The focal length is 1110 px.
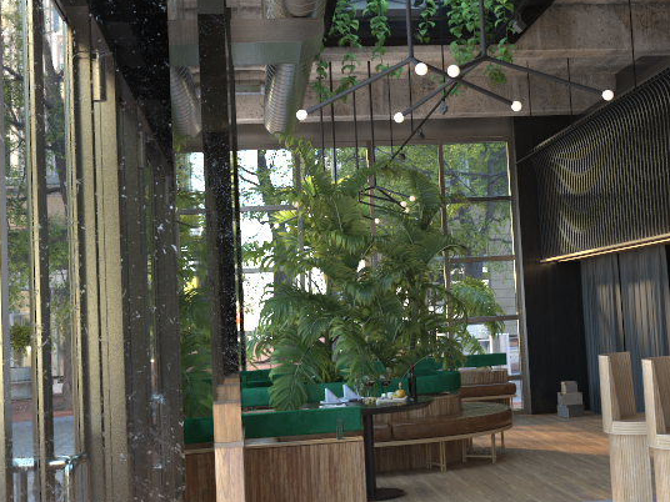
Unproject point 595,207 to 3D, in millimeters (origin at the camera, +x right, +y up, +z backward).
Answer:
(2960, 490, -12400)

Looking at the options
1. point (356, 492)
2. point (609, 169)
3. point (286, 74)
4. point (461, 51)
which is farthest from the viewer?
point (609, 169)

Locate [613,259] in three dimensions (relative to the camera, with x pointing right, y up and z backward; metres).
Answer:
(3.35, -0.10, -13.15)

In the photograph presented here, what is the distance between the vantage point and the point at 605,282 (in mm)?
13553

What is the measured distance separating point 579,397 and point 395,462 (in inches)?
176

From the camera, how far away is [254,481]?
743 centimetres

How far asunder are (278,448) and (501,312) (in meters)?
7.95

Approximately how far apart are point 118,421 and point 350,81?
8581 mm

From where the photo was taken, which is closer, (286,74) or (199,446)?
(199,446)

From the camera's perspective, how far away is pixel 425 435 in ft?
32.6

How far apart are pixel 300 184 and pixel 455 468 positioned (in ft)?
18.6

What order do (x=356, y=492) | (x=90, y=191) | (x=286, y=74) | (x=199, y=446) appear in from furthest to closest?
(x=286, y=74) → (x=356, y=492) → (x=199, y=446) → (x=90, y=191)

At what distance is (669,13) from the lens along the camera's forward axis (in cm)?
1097

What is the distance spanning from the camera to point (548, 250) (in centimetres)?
1449

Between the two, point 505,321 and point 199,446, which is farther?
point 505,321

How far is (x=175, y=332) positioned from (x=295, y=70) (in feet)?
25.8

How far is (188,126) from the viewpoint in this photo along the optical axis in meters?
2.00

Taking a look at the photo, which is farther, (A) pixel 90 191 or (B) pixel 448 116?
(B) pixel 448 116

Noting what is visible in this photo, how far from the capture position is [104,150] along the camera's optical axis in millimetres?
1561

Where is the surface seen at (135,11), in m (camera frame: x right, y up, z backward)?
(-0.28, 0.33, -1.58)

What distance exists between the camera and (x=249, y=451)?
7.45 meters

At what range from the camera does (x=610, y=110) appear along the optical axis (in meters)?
11.4

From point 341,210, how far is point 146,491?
9.52 m
